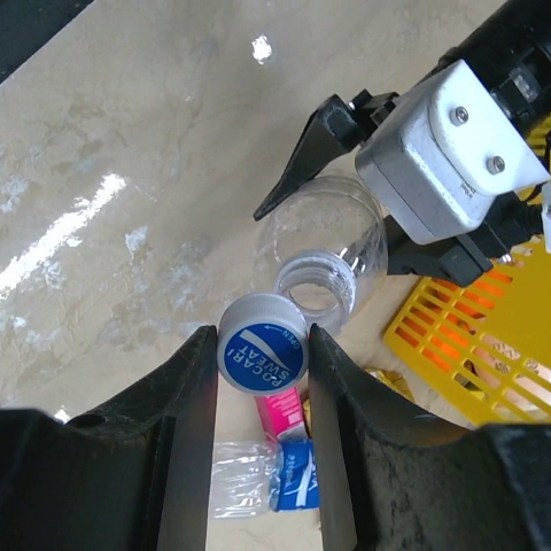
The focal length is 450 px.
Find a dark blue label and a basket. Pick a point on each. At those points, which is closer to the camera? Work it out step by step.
Dark blue label: at (264, 355), depth: about 13.7 cm
Basket: at (525, 344), depth: about 38.6 cm
Comparison: 13.7 < 38.6
Closer: dark blue label
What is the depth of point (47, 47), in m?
0.304
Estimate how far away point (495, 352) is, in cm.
40.4
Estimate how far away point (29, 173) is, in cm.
32.3
